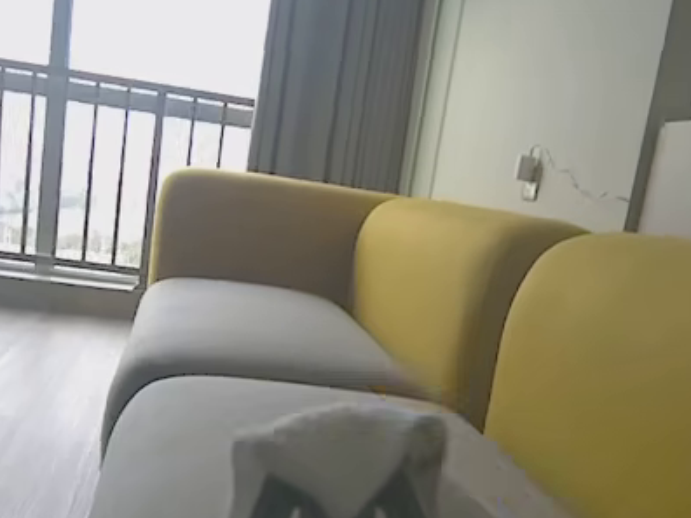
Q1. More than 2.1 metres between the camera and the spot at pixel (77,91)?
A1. yes

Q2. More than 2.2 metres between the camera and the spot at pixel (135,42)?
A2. yes

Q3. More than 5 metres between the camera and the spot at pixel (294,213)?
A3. no

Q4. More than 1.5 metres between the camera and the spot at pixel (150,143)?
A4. yes

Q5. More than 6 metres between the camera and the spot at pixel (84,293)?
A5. no

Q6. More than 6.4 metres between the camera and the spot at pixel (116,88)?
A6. no

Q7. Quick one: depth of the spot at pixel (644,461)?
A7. It's 0.94 metres away.

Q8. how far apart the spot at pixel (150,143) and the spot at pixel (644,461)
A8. ~2.61 metres

